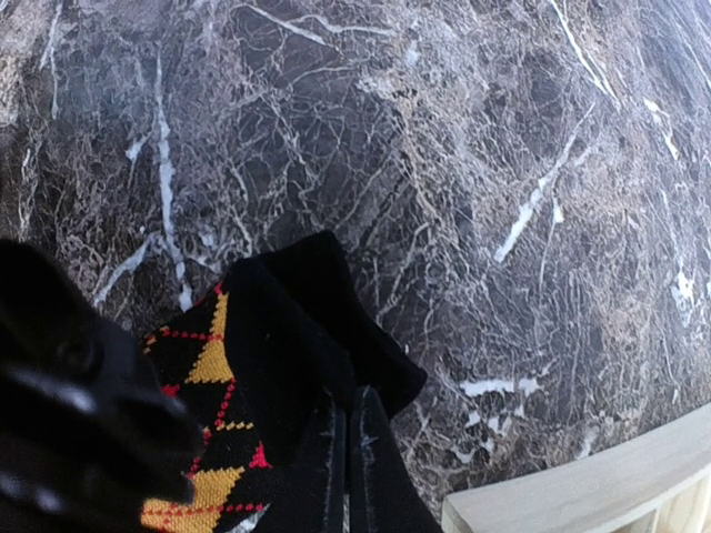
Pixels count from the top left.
Operator: How far off is the spot at pixel (573, 292) from whoever took this picture?
a. 15 cm b. 9 cm
Robot: a.
Operator: The spot at pixel (318, 18) is less than 10 cm from camera, true?
a. No b. Yes
Robot: a.
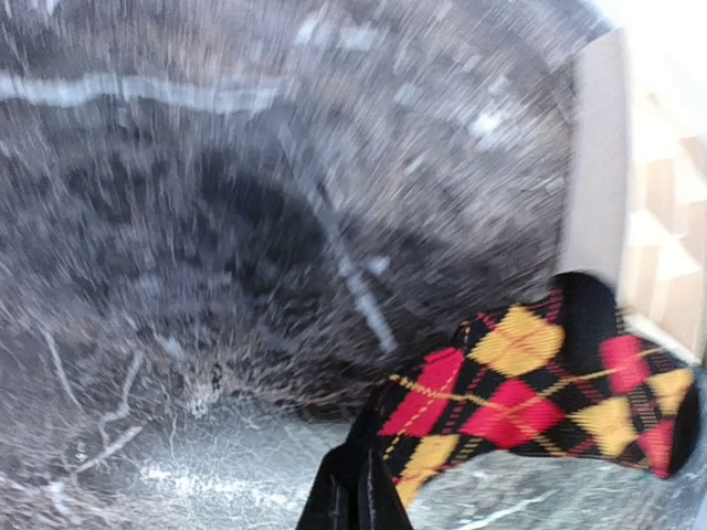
Operator: How far off is the spot at pixel (117, 165) from whoever took this picture?
a. 22 cm b. 9 cm c. 34 cm d. 14 cm
Robot: d.
Operator: The spot at pixel (159, 75) is less than 20 cm from camera, true?
a. No b. Yes
Robot: b.
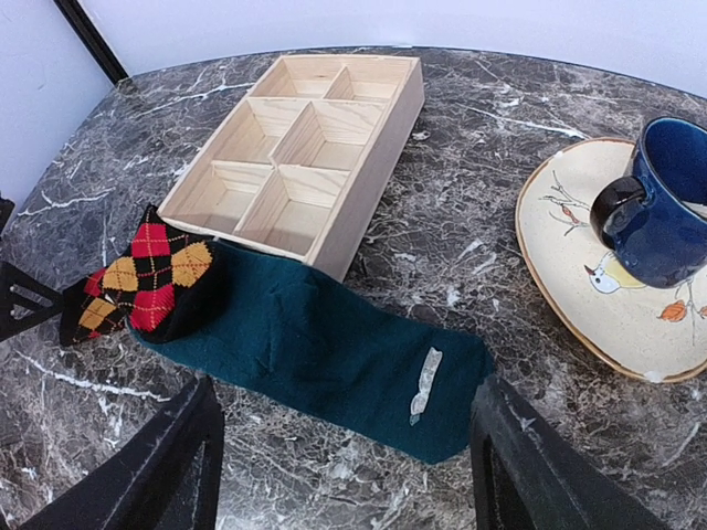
Operator: How far off is the spot at pixel (301, 484) from whoever took this picture?
a. 21 cm b. 15 cm c. 31 cm d. 44 cm
Robot: a.
Operator: The spot at pixel (467, 182) is less than 50 cm from camera, true?
a. No b. Yes
Robot: b.
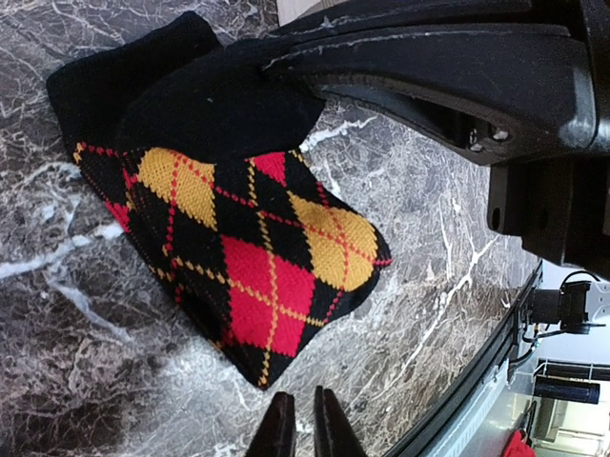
Operator: How far off is the spot at pixel (41, 314) from whoever took this picture?
a. 4 cm b. 2 cm c. 9 cm
Robot: c.
Operator: The spot at pixel (482, 439) is less than 20 cm from camera, true?
a. Yes b. No
Robot: b.
